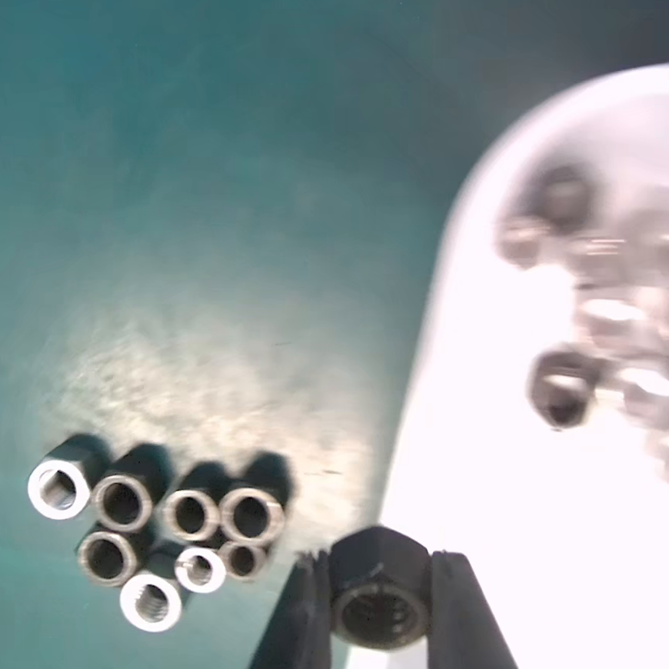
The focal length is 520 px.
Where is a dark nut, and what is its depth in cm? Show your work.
Location: (377, 561)
Opposite edges: (331, 587), (429, 587)
Apparent size = 429 - 331 = 98 px
Real size ~ 1.6 cm
Depth = focal length * real size / apparent size = 520 * 1.6 / 98 = 8.5 cm
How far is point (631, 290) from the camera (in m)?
0.185
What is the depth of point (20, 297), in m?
0.204
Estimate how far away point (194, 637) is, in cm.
22.0
